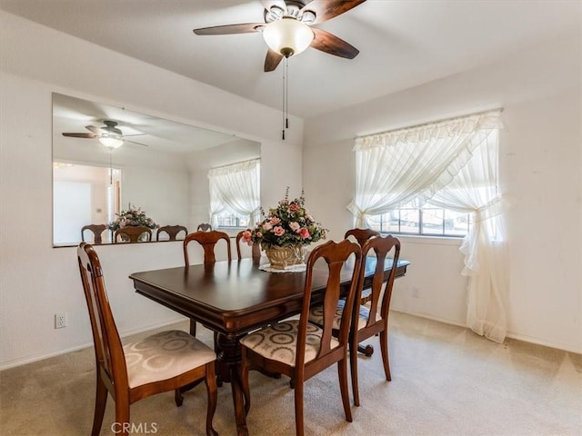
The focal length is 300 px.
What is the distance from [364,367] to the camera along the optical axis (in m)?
2.30

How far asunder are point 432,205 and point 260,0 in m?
2.64

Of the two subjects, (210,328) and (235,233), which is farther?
(235,233)

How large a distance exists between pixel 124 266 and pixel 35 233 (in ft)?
2.43

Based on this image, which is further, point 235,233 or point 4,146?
point 235,233

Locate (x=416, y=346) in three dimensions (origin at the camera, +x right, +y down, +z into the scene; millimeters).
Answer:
(1115, 1139, 2652)

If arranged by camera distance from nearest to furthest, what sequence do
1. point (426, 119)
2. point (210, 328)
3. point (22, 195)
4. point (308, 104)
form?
point (210, 328), point (22, 195), point (426, 119), point (308, 104)

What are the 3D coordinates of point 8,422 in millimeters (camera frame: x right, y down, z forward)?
(-1568, 1139, 1664)

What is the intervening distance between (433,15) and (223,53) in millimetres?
1747

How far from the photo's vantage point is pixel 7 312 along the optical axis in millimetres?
2279

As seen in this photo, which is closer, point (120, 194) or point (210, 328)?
point (210, 328)

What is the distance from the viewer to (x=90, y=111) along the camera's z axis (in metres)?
2.66

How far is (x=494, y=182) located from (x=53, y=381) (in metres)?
4.01

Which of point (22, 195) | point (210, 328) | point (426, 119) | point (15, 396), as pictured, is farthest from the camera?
point (426, 119)

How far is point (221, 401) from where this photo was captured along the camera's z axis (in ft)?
6.10

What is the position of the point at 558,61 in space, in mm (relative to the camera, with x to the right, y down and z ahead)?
(2303, -1349, 2576)

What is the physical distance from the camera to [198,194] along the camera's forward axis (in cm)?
353

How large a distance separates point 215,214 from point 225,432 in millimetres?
2476

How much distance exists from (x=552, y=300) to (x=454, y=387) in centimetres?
140

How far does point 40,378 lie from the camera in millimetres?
2121

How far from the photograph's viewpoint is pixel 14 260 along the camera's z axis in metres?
2.31

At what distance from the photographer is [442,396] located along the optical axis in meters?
1.93

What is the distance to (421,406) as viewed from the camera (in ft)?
6.00
